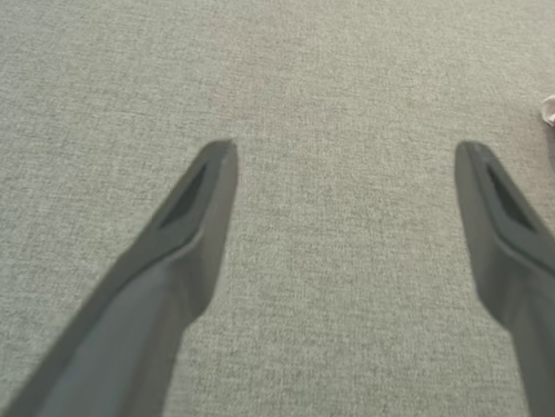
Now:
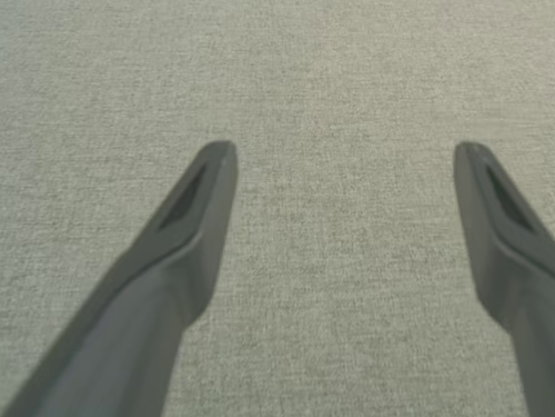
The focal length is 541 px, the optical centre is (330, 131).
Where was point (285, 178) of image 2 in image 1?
[265, 133]
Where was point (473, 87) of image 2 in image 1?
[449, 83]
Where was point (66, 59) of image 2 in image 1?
[76, 0]
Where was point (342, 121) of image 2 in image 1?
[324, 94]
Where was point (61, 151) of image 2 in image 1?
[63, 79]
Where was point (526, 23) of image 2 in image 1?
[507, 37]
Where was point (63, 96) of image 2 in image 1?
[71, 31]
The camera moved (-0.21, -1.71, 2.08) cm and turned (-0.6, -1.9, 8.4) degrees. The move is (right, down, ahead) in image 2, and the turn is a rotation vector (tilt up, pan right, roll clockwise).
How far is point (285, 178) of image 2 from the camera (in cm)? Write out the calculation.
In image 1: (265, 133)
Lens distortion: small
With the camera's turn undone = (265, 133) rotated by (0.6, 1.9, -8.4) degrees = (284, 135)
Shift in y = 135 − 178 = -43 px
Pixels from centre = 135 − 131 = 4 px
Depth = (focal length × move down − pixels from centre × move ahead) / shift = (541 × (-1.71) − 4 × 2.08) / (-43) = (-925.11 − 8.32) / (-43) = -933.43 / (-43) = 21.7 cm
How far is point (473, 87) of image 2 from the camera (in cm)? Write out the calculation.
In image 1: (449, 83)
Lens distortion: small
With the camera's turn undone = (449, 83) rotated by (0.6, 1.9, -8.4) degrees = (459, 59)
Shift in y = 59 − 87 = -28 px
Pixels from centre = 59 − 131 = -72 px
Depth = (focal length × move down − pixels from centre × move ahead) / shift = (541 × (-1.71) − (-72) × 2.08) / (-28) = (-925.11 − (-149.76)) / (-28) = -775.35 / (-28) = 27.7 cm
